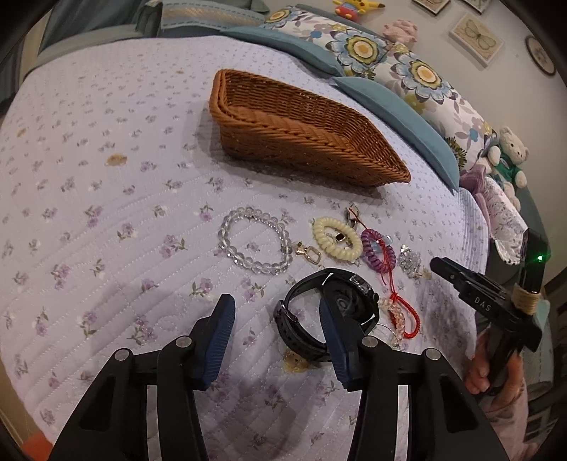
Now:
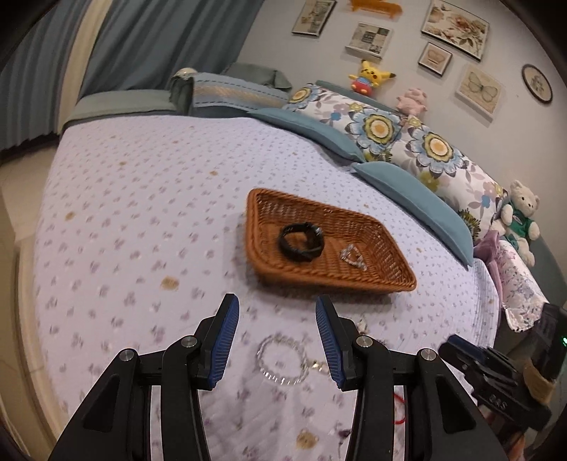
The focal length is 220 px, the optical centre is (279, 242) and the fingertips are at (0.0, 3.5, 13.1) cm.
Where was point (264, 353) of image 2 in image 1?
[230, 230]
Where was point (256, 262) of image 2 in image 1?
[221, 117]
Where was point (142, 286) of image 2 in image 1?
[84, 168]
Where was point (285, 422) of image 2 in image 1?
[266, 330]
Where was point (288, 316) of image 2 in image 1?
[262, 190]
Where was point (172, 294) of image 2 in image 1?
[117, 169]
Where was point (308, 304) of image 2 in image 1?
[286, 182]
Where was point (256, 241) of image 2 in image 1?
[222, 102]
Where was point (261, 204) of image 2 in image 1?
[231, 84]
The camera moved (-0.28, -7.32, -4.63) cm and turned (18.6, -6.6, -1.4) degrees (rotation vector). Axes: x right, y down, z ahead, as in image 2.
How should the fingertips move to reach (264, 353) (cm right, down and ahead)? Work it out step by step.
Match in image 1: (230, 230)
Lens distortion: too large to triangulate
Depth by eye ≈ 21.3 cm
Right of the camera ≈ -1.6 cm
Down from the camera ≈ 11.8 cm
From the fingertips = (right, down, depth) - fingertips = (-1.6, 11.8, 21.3) - (0.0, 3.5, 13.1) = (-1.6, 8.3, 8.2) cm
Would closing now pinch that exact spot? no
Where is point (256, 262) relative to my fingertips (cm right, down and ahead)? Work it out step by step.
Match in image 1: (221, 117)
Lens distortion: too large to triangulate
Depth by eye ≈ 24.1 cm
Right of the camera = (x - centre x) × depth / focal length = (256 - 279) × 24.1 / 220 = -2.5 cm
Down from the camera = (y - centre y) × depth / focal length = (262 - 242) × 24.1 / 220 = 2.2 cm
From the fingertips = (right, down, depth) - fingertips = (-2.5, 2.2, 24.1) - (0.0, 3.5, 13.1) = (-2.5, -1.3, 11.0) cm
Would closing now pinch that exact spot? no
